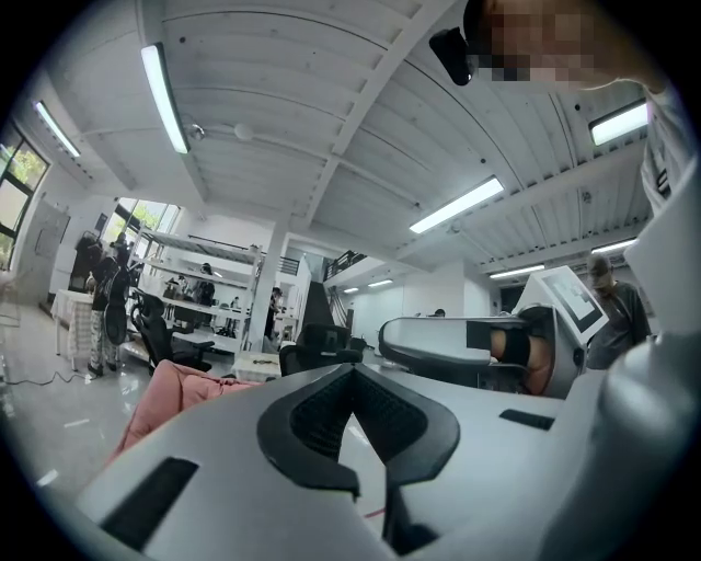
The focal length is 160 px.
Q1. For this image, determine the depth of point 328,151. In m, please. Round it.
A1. Approximately 1.5 m

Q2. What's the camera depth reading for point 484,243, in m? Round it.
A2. Approximately 2.7 m

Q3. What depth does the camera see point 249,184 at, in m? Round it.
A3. Approximately 2.1 m

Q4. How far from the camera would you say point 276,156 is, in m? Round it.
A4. Approximately 1.6 m

